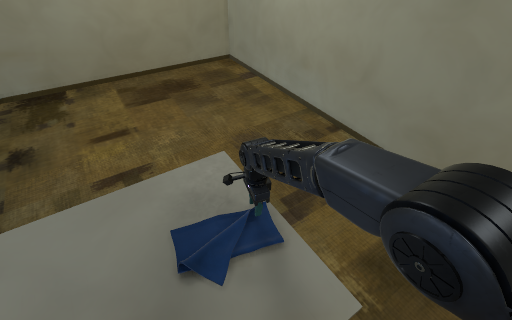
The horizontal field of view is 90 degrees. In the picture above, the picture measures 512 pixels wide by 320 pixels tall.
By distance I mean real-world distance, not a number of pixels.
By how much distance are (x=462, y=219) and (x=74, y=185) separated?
235.3 centimetres

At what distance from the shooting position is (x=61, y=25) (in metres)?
2.780

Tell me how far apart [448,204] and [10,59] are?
3.858 metres

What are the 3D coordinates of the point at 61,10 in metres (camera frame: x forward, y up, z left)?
(2.714, 1.572, 2.046)

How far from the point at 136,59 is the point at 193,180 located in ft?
10.022

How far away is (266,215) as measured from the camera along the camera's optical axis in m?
0.867

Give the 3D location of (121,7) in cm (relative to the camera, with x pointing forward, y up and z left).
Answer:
(298.2, 176.2, 155.4)

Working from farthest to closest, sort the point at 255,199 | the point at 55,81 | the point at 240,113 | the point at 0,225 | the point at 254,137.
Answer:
the point at 55,81 > the point at 240,113 > the point at 254,137 > the point at 0,225 > the point at 255,199

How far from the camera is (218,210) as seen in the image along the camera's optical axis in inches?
35.11

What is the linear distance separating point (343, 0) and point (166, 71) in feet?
8.180

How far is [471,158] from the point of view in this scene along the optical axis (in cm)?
176.1

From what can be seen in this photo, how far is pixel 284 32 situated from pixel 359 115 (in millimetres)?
1277

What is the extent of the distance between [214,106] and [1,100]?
233.4 cm

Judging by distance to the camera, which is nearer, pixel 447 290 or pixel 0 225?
pixel 447 290

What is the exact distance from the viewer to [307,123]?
2.709 m

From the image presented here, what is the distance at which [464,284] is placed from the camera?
20.2 centimetres

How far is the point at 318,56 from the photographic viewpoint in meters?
2.577

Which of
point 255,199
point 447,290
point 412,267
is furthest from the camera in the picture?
point 255,199

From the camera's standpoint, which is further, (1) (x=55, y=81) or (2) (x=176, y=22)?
(2) (x=176, y=22)

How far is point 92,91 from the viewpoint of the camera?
3.133 metres

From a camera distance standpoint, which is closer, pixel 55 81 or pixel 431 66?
pixel 431 66

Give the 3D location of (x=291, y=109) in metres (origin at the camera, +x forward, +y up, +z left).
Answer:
(2.922, 0.572, -0.402)

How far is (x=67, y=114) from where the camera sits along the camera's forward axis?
2727 mm
